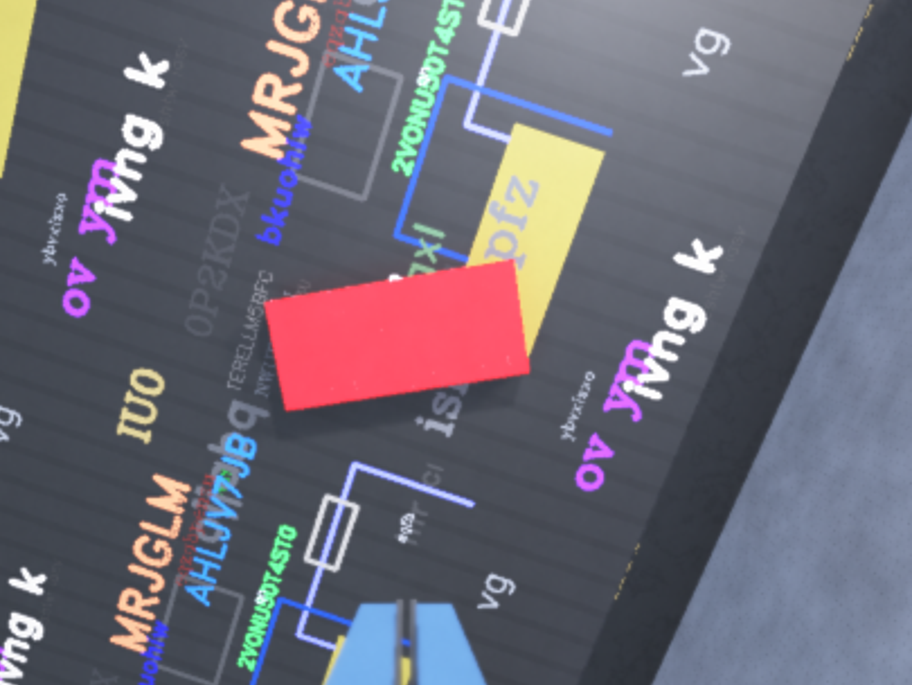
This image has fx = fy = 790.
**Question:** Should the TCP slide left or right to align with the point at 584,625?
**Answer:** right

**Question:** Can you tell me how I should move the hand, sideways, vertically and forward or back, to get to the box @ 399,336? Report lengths in cm. Don't use digits.
**Answer:** left zero centimetres, up one centimetre and forward twenty-eight centimetres

**Question:** Along the gripper's pointing direction, how far is the fingertip plane from the point at 440,433? Report lengths in cm. Don't use digits.
**Answer:** thirty centimetres

**Question:** how far should the hand go to the side and up or down to be in front of the point at 43,668
Report lengths in cm. Don't use digits.
**Answer:** left twenty-one centimetres and down nineteen centimetres

**Question:** Need depth of the point at 584,625 from the camera. Report lengths in cm. Don't use digits.
**Answer:** forty-three centimetres

**Question:** Can you confirm the point at 440,433 lies to the right of the end effector?
**Answer:** yes

